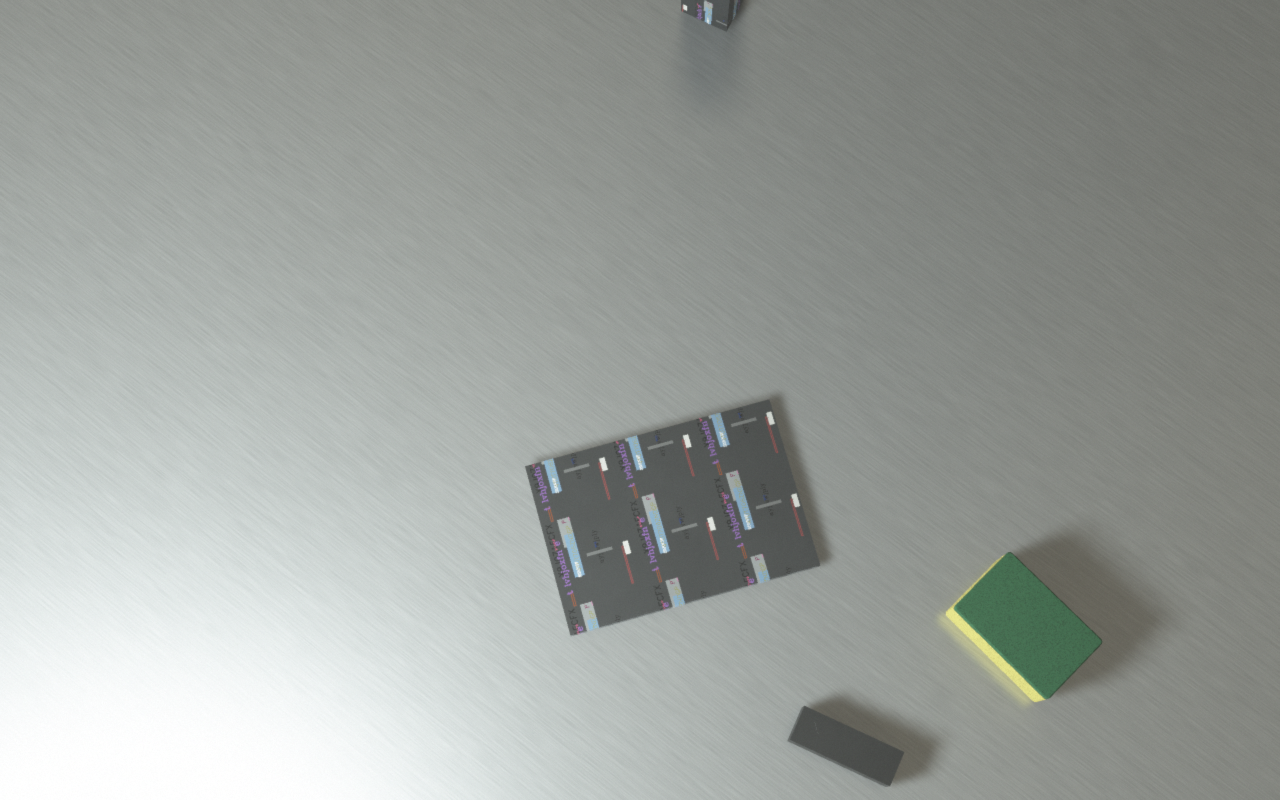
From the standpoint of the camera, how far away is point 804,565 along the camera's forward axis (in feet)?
4.127

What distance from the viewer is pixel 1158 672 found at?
1.246 meters

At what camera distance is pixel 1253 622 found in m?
1.255

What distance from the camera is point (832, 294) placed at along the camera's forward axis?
131.9 centimetres

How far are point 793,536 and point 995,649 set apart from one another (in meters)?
0.171

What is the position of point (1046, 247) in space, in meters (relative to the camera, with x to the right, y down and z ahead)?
(0.326, -0.122, 1.327)

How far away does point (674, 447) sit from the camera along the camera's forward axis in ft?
4.201

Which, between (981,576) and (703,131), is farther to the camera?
(703,131)

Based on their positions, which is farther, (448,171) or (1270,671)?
(448,171)

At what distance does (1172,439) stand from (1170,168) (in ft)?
0.740

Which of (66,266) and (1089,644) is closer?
(1089,644)

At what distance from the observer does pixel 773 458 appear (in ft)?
4.192

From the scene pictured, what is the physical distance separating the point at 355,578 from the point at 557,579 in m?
0.155

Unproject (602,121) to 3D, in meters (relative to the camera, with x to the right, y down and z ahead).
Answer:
(-0.031, -0.228, 1.355)

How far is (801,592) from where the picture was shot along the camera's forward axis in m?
1.262

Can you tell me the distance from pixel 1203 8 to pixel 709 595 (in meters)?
0.642

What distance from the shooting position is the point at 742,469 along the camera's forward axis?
1276mm
